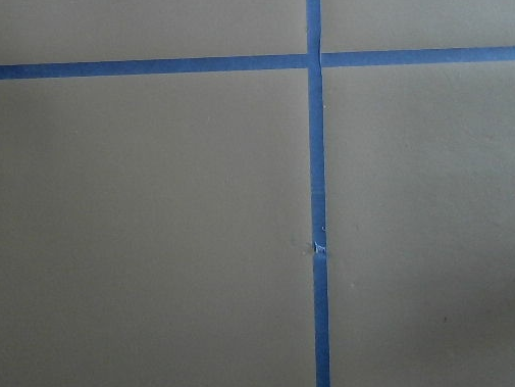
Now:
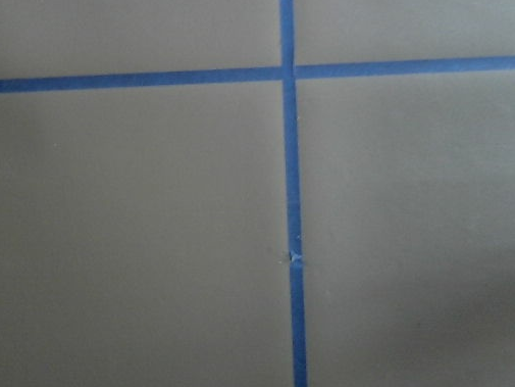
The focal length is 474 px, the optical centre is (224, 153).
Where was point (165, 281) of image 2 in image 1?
[187, 272]
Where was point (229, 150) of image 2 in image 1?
[254, 139]
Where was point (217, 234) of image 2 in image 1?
[240, 225]
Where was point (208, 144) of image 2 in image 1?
[232, 133]
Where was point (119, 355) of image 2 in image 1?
[140, 348]
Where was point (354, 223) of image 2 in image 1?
[379, 214]
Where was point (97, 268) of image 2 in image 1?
[117, 258]
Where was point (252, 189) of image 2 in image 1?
[276, 179]
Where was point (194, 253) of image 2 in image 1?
[216, 244]
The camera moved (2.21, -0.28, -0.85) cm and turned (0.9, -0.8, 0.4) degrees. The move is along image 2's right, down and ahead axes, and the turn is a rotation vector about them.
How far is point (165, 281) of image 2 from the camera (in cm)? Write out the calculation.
In image 1: (187, 272)
Lens distortion: small
Corrected for the turn = (187, 272) rotated by (-0.9, 0.8, -0.4) degrees = (194, 280)
Shift in x = 194 - 165 = 29 px
Pixels from centre = 194 - 224 = -30 px
Depth = (focal length * move right - pixels from centre * move ahead) / shift = (474 * 2.21 - (-30) * (-0.85)) / 29 = (1047.54 - 25.5) / 29 = 1022.04 / 29 = 35.2 cm
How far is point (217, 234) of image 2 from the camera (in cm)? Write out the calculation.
In image 1: (240, 225)
Lens distortion: small
Corrected for the turn = (240, 225) rotated by (-0.9, 0.8, -0.4) degrees = (247, 233)
Shift in x = 247 - 217 = 30 px
Pixels from centre = 247 - 224 = 23 px
Depth = (focal length * move right - pixels from centre * move ahead) / shift = (474 * 2.21 - 23 * (-0.85)) / 30 = (1047.54 - (-19.55)) / 30 = 1067.09 / 30 = 35.6 cm
